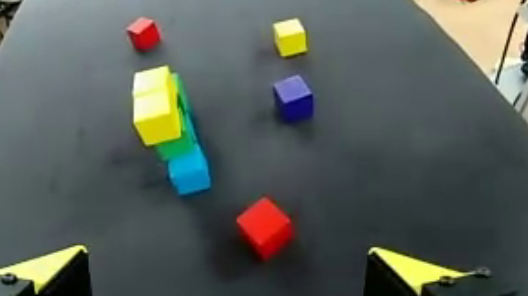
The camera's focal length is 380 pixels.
[request] If the photo is trimmed a little at a time from the top, which of the yellow cube seen at (158, 123) or the red cube seen at (266, 224) gets cut off first?
[A] the yellow cube [B] the red cube
[reply] A
[request] Is the list [the purple cube seen at (293, 96), the blue cube seen at (190, 177)] already sorted by image x from largest to smallest, with x growing rightward?
[A] no [B] yes
[reply] B
[request] Someone named the side of the blue cube seen at (190, 177) that the purple cube seen at (293, 96) is on and got it right. Which side did they name, right or left?
[A] right [B] left
[reply] A
[request] If the arm swaps the places of the red cube seen at (266, 224) and the yellow cube seen at (158, 123), which way does the yellow cube seen at (158, 123) travel in the image, right or left?
[A] left [B] right
[reply] B
